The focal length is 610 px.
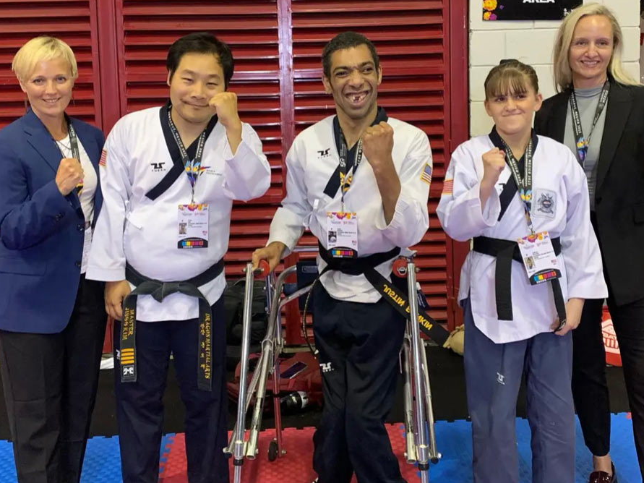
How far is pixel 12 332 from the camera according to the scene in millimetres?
2409

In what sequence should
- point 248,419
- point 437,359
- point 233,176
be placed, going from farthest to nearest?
1. point 437,359
2. point 248,419
3. point 233,176

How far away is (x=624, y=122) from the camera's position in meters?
2.46

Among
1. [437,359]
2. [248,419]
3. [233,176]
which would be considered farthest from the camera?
[437,359]

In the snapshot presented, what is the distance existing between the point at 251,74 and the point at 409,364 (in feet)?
9.57

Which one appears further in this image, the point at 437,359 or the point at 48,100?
the point at 437,359

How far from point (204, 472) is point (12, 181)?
1.42m

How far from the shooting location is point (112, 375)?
14.5ft

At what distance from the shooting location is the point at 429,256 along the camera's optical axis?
480 centimetres

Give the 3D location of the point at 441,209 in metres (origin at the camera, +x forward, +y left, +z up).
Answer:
(2.44, -0.48, 0.13)

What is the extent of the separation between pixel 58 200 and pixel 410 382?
59.8 inches

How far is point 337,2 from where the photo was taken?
4.61 metres

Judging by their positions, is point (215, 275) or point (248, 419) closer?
point (215, 275)

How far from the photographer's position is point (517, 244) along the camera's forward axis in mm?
2358

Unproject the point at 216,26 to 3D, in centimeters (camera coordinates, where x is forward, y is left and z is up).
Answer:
(460, 79, 162)

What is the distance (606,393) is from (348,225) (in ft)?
4.60

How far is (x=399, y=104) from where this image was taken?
184 inches

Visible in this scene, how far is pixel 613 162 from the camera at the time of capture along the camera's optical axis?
2451mm

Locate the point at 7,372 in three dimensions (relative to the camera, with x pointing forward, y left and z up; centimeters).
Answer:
(242, 124, -52)

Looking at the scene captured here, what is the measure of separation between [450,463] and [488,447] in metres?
0.66

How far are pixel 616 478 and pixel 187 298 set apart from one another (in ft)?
7.05

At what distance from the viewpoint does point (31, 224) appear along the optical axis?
2.26m
